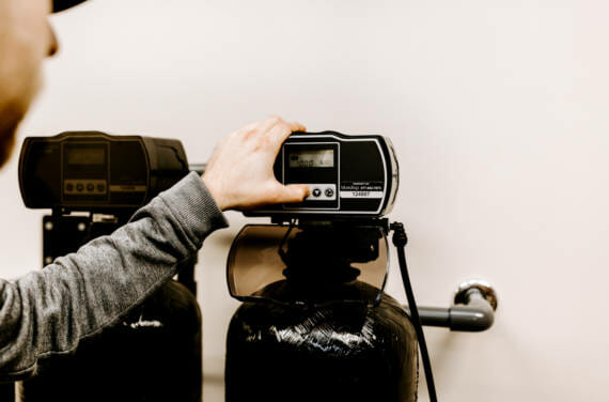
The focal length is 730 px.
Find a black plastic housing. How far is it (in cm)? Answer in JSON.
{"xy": [98, 170], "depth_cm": 106.8}
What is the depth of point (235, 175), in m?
0.94
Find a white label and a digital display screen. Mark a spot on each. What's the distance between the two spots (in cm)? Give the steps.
White label: pixel (361, 194), depth ≈ 93.3 cm
Digital display screen: pixel (312, 158), depth ≈ 95.1 cm
Offset in the image plane ≈ 7.8 cm
Depth offset = 95.1 - 93.3 = 1.8 cm
Distance = √(offset in the image plane² + depth offset²) = √(7.8² + 1.8²) = 8.0 cm
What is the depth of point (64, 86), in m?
1.45
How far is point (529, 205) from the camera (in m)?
1.24
